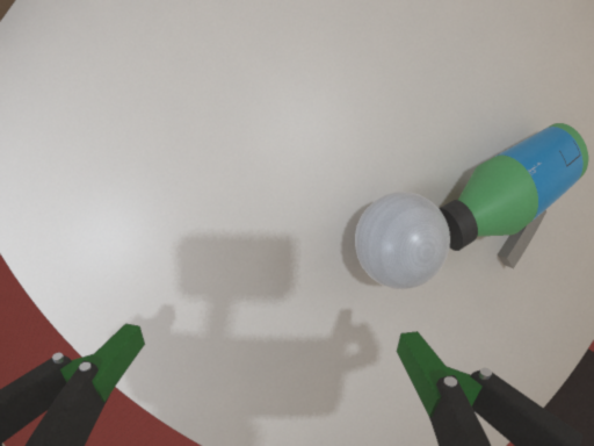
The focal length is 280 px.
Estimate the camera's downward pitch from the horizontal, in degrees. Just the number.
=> 81
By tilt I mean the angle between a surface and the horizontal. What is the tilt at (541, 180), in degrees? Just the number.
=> 12
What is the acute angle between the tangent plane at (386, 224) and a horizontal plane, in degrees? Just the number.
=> 52
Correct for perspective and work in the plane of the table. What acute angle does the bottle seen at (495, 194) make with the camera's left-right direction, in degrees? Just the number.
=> 25
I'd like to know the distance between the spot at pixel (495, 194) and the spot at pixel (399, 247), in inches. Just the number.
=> 3.1
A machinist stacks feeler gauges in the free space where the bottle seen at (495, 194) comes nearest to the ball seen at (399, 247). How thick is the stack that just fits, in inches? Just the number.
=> 0.2
